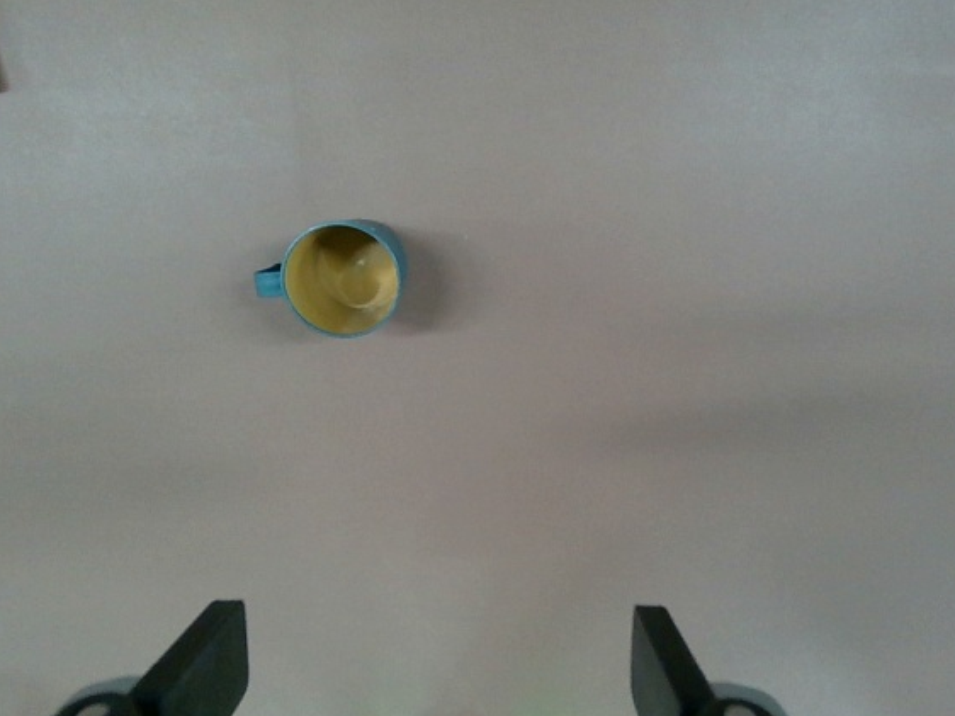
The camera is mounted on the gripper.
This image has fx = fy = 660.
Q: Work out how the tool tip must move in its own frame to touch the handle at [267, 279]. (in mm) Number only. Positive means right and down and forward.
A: [-143, -95, 316]
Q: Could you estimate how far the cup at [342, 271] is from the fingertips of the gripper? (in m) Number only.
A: 0.424
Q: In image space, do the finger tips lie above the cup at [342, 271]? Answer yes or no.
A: No.
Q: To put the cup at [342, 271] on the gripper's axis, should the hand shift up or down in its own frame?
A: up
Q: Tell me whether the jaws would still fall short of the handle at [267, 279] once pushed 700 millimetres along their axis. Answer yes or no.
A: No.
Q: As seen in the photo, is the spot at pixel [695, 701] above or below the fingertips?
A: Below.
